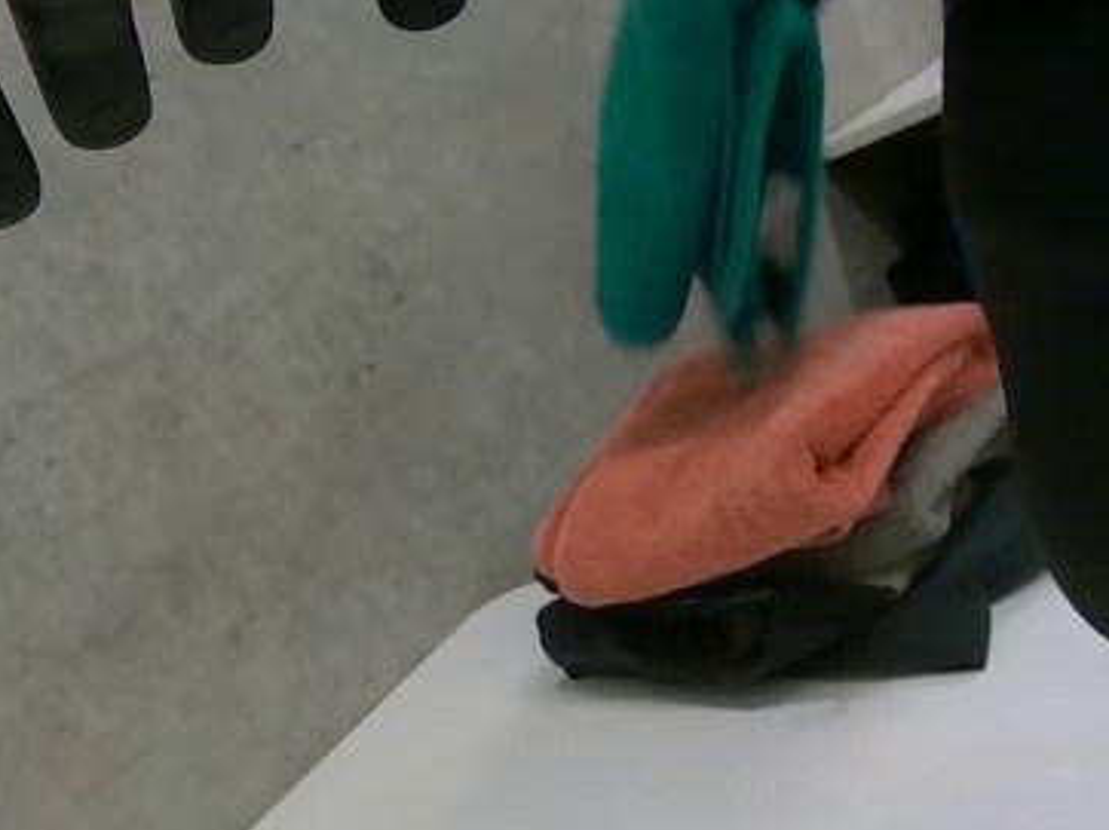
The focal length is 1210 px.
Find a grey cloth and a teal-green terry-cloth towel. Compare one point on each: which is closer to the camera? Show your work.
Grey cloth: at (896, 540), depth ≈ 56.3 cm
Teal-green terry-cloth towel: at (752, 90), depth ≈ 49.6 cm
Comparison: 49.6 < 56.3
Closer: teal-green terry-cloth towel
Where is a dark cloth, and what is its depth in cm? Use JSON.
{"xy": [767, 623], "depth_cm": 57.2}
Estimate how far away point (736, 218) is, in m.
0.531
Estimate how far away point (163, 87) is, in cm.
84.9
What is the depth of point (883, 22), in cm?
188.5
